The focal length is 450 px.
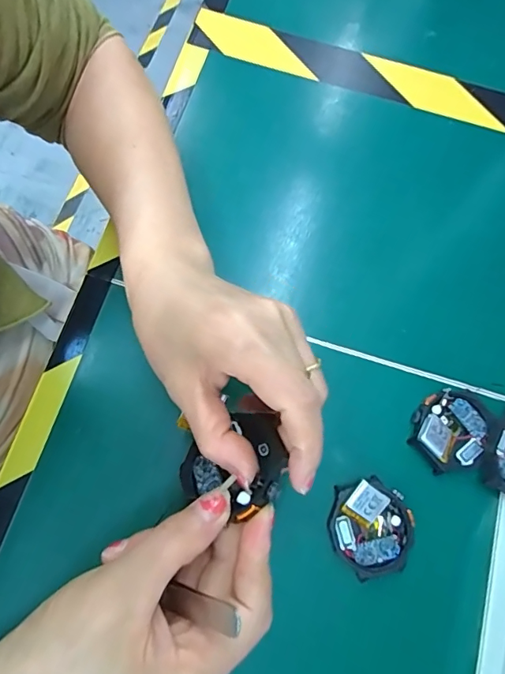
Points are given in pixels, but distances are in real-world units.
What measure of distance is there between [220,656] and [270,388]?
9.8 cm

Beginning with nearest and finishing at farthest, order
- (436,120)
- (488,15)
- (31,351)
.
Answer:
(436,120)
(31,351)
(488,15)

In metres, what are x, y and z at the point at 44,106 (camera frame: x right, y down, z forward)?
(-0.128, -0.141, 0.278)

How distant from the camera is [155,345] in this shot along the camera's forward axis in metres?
0.208

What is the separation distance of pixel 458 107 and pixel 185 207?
9.85 inches

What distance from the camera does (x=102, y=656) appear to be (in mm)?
163

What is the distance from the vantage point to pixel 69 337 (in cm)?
30.9

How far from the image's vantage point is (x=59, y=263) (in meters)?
0.470

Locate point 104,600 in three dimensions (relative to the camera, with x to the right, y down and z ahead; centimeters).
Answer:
(-5.6, 9.9, 17.0)

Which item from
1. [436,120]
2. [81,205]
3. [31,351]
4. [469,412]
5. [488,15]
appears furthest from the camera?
[81,205]

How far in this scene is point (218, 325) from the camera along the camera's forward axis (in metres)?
0.182

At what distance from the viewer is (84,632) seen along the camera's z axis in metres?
0.166

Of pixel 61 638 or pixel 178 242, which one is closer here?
pixel 61 638

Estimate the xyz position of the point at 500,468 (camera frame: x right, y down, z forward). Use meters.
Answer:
(0.150, 0.080, 0.274)

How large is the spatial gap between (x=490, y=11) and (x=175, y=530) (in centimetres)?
65.4

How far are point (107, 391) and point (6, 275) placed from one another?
15.2 centimetres

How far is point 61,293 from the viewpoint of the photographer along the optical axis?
1.423 ft

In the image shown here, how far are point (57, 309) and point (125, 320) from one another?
14.7 centimetres

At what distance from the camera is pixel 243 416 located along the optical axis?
0.701ft

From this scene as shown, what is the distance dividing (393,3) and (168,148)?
0.392 meters

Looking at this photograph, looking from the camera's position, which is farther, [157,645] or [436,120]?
[436,120]

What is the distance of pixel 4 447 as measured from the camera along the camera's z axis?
421mm

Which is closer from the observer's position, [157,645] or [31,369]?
[157,645]
